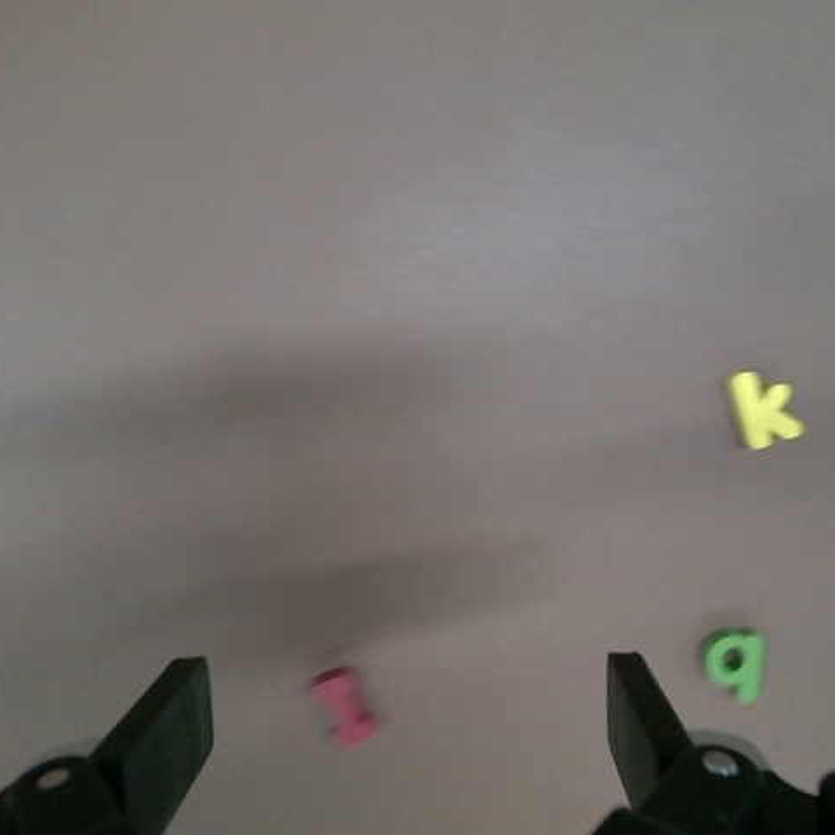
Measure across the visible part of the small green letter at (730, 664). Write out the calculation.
True size: about 2.6 cm
Edges: (705, 661), (760, 669)
Apparent size = sqrt((760 - 705)^2 + (669 - 661)^2) = 56 px
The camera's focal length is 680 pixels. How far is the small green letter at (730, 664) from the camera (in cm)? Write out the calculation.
Depth = focal length * true size / apparent size = 680 * 2.6 / 56 = 31.6 cm
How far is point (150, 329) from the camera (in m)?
0.265
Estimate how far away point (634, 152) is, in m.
0.265
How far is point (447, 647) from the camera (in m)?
0.294
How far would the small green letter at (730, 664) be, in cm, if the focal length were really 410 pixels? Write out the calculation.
Depth = focal length * true size / apparent size = 410 * 2.6 / 56 = 19.0 cm
